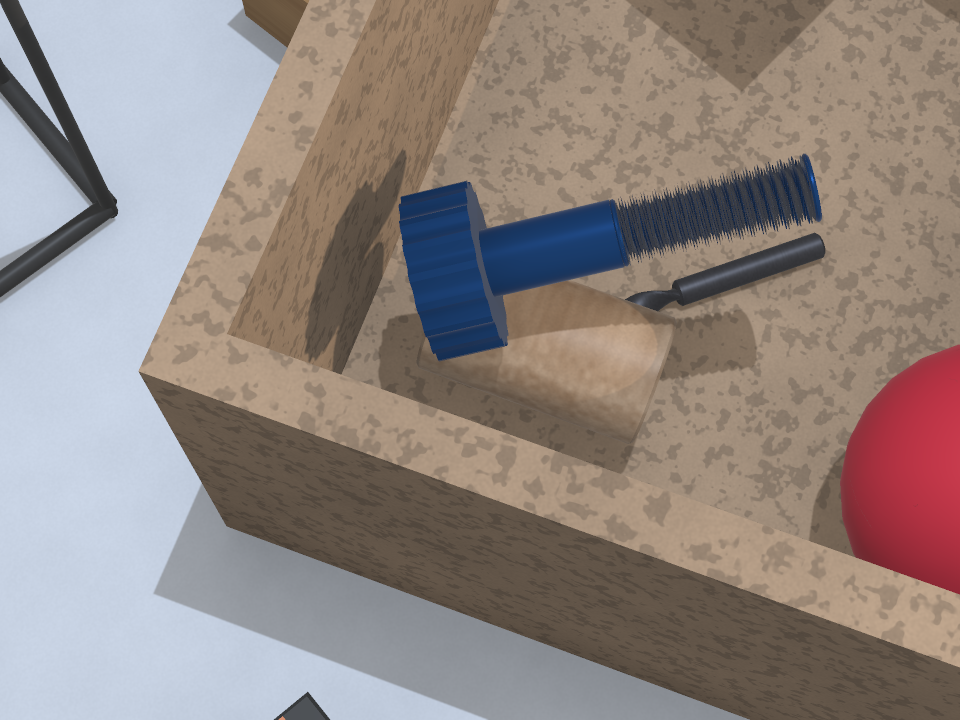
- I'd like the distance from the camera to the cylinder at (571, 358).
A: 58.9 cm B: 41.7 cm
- B: 41.7 cm
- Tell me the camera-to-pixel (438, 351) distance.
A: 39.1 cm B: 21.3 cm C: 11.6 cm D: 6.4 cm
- A: 39.1 cm
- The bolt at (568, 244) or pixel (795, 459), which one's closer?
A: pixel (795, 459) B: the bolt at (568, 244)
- B: the bolt at (568, 244)
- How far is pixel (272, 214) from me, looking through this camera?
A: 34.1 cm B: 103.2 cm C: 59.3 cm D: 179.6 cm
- A: 34.1 cm
